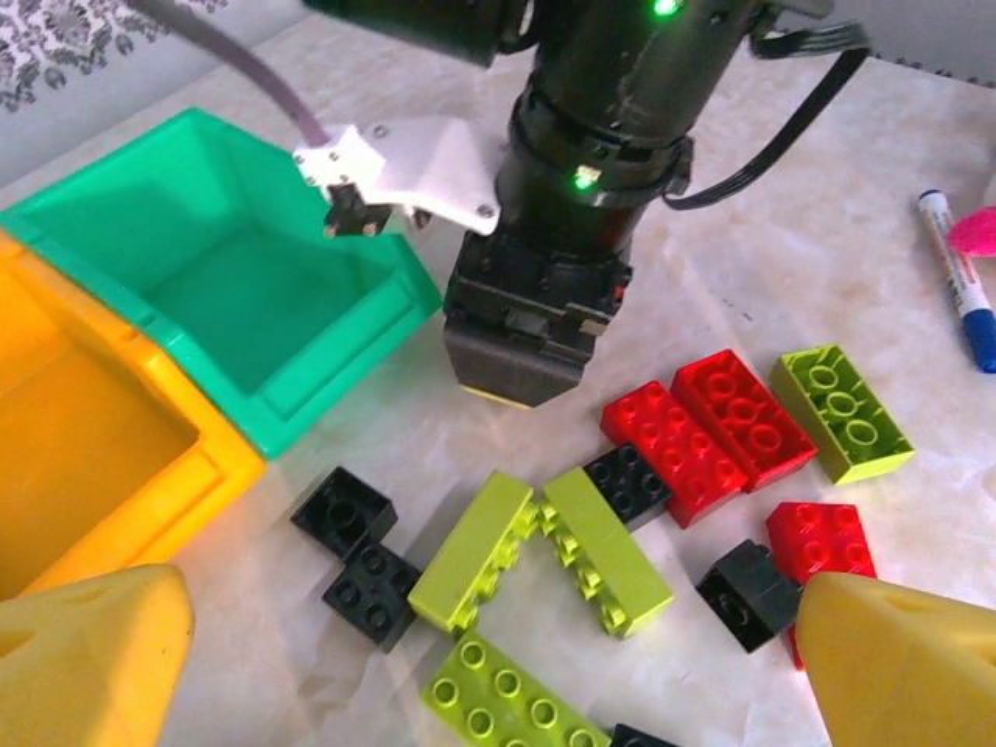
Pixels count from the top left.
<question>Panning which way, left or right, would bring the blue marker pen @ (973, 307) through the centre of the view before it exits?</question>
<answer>right</answer>
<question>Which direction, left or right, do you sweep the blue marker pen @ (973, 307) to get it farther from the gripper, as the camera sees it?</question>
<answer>right</answer>
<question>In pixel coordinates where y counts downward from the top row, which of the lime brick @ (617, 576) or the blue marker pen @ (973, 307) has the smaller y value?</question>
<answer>the blue marker pen</answer>
